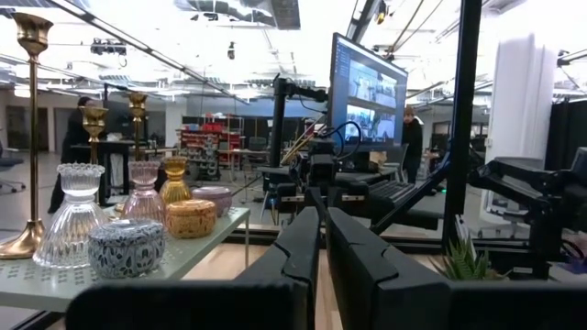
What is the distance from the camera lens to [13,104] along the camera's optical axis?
10.706 ft

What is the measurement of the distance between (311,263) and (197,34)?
4.059 metres

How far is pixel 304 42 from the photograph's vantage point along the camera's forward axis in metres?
3.600

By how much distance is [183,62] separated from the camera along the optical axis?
12.335 ft

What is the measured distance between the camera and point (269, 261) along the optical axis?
0.067 meters

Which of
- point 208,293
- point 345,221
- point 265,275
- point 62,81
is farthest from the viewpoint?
point 62,81

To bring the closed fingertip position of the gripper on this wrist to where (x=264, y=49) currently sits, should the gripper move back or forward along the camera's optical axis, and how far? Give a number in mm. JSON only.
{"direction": "forward", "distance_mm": 3589}

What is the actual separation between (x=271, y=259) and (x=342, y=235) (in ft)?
0.079

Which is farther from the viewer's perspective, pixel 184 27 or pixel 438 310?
pixel 184 27

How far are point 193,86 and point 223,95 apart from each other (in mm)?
409

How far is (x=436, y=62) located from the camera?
11.931 ft

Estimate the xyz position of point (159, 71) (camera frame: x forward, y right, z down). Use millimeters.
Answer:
(3827, -1774, -1235)

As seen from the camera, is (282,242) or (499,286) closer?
(499,286)

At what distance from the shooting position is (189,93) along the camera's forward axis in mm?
3890

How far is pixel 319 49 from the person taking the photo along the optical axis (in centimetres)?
363.1

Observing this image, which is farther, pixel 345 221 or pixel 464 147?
pixel 464 147

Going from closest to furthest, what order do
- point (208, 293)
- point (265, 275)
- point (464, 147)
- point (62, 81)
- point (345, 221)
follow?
point (208, 293) < point (265, 275) < point (345, 221) < point (464, 147) < point (62, 81)

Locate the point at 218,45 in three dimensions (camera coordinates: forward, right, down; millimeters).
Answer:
(3666, -958, -1510)

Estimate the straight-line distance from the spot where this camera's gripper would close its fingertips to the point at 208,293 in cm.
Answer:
7.7

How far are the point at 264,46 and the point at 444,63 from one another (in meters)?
2.212

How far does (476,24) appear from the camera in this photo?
67.6 centimetres

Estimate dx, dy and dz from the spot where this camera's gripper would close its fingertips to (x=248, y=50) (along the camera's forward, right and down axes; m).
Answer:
(3.599, -0.610, -1.476)

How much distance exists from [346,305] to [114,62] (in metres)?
4.508

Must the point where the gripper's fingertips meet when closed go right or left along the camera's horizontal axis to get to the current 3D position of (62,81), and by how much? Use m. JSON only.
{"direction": "left", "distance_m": 2.820}

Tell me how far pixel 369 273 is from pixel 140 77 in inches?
174.96

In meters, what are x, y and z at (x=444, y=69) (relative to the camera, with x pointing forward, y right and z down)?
(3.621, 1.821, -1.203)

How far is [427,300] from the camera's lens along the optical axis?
0.042 meters
